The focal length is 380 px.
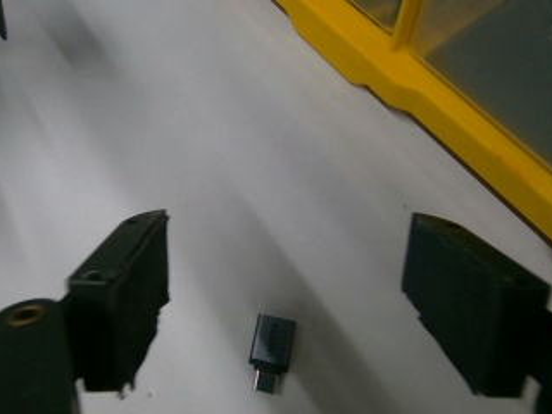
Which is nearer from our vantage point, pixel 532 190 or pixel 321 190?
pixel 532 190

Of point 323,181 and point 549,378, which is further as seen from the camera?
point 323,181

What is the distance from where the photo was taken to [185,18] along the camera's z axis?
0.221 metres

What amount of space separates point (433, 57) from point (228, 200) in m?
0.104

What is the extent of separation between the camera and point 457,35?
14.2 cm

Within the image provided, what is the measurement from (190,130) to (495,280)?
0.153m

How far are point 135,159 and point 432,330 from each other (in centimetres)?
15.0

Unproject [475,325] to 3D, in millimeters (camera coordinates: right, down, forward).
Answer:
(38, 23, 75)

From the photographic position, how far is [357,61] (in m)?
0.175

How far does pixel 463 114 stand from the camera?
0.501 ft

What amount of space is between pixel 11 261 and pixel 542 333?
194 millimetres

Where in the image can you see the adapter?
[271,342]

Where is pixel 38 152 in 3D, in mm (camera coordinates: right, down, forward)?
(-125, -29, 188)

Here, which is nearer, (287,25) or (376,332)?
(376,332)

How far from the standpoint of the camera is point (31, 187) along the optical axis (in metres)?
0.179

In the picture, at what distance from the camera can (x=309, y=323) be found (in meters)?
0.147

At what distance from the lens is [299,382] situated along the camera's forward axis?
0.139 metres

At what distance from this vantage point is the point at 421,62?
0.534 feet
